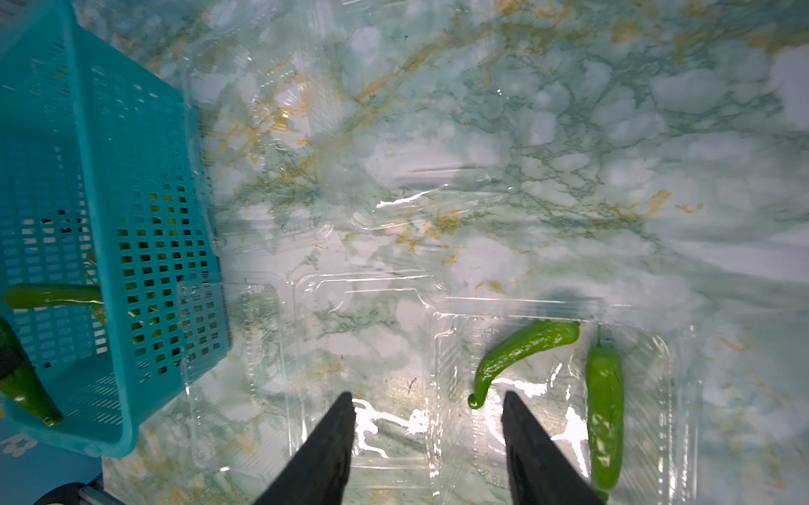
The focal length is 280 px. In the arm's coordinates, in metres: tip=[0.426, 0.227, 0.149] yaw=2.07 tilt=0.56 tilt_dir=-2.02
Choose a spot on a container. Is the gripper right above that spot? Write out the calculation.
Container: at (674, 385)
Going straight down, the gripper lands at: (477, 314)
Offset right in the picture ≈ 0.125 m
Offset up in the picture ≈ -0.033 m
Picture right, in the arm's axes = (cos(yaw), sin(yaw)) = (cos(2.07), sin(2.07)) = (-0.479, 0.878)
Picture up, in the arm's axes = (-sin(yaw), cos(yaw)) = (-0.878, -0.479)
Move = offset right × picture right + offset up × picture up = 0.125 × (-0.479, 0.878) + (-0.033) × (-0.878, -0.479) = (-0.031, 0.126) m
Goal = tip + move = (0.426, 0.227) + (-0.031, 0.126) = (0.395, 0.353) m
Length of the move = √((-0.031)² + 0.126²) = 0.130 m
Lined up (within 0.02 m)? 0.130 ≥ 0.02, so no
